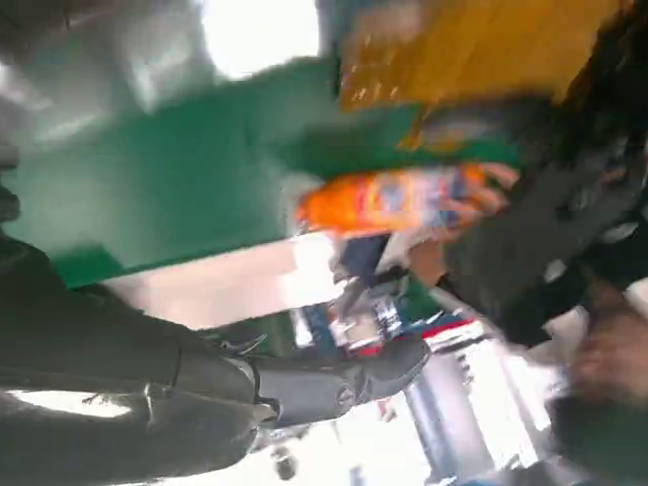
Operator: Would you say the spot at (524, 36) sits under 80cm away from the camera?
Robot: yes
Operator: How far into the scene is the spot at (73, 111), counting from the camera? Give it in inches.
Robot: 13.6in
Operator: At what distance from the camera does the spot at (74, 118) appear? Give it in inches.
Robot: 13.8in
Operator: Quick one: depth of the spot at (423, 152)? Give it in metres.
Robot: 0.613m
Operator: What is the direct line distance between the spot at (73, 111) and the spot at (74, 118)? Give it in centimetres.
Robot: 0.8cm
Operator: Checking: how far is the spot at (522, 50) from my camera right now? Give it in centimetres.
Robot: 45.7cm
